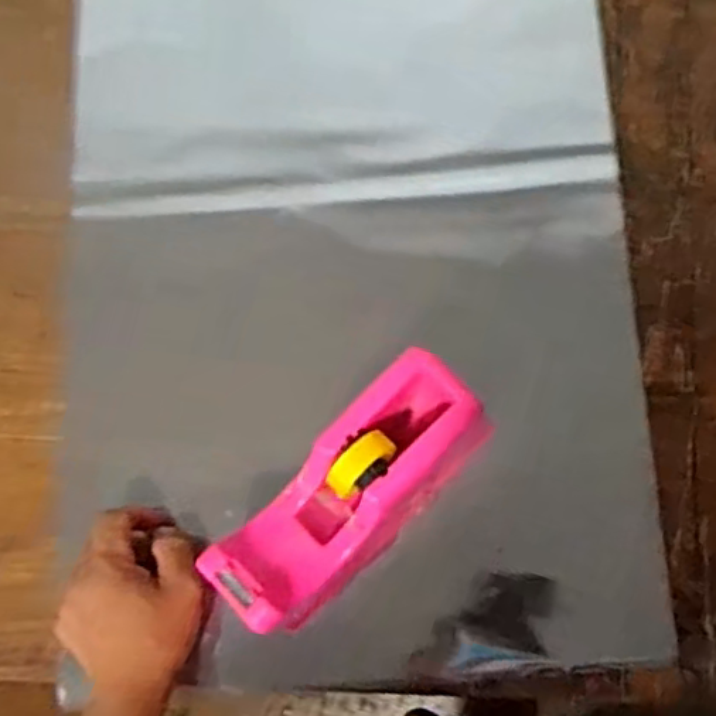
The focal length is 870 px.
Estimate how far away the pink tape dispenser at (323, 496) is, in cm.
57.1
